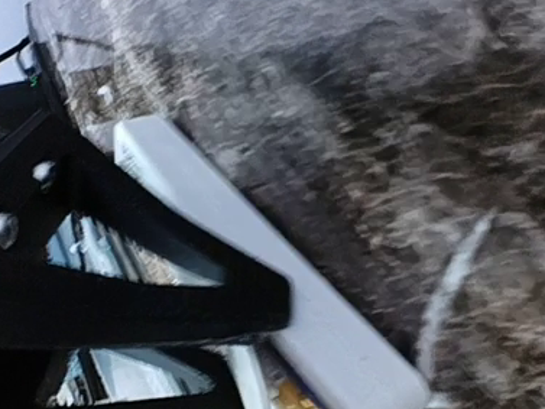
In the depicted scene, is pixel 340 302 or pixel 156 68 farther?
pixel 156 68

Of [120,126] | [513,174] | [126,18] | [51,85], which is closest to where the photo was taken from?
[513,174]

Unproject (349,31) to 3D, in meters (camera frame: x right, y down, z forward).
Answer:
(0.015, -0.035, 0.095)

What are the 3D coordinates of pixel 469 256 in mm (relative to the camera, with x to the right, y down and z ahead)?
(35, 9, 83)

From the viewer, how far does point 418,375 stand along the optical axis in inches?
3.95

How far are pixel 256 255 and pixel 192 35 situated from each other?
78 mm

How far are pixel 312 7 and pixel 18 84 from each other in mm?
455

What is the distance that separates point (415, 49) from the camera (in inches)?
3.21

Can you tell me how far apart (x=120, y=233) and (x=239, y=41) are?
0.061m

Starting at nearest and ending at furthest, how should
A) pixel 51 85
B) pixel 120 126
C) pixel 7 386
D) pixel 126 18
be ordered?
pixel 7 386, pixel 120 126, pixel 126 18, pixel 51 85

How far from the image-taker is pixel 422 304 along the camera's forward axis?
0.314 feet

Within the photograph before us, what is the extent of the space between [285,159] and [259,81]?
2.2 cm

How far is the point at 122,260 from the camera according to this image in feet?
1.187

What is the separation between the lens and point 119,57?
234mm

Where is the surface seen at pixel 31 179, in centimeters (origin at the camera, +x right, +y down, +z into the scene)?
(-5.3, -0.5, 10.0)

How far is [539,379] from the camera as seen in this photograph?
2.90 inches

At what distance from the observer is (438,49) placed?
7.7 cm

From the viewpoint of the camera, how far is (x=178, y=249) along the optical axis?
0.116 m

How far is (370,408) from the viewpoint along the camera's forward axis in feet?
0.298

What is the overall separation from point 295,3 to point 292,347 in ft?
0.251

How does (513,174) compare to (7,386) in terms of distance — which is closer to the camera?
(513,174)

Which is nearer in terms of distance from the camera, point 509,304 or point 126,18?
point 509,304

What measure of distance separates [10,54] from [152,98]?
0.367m
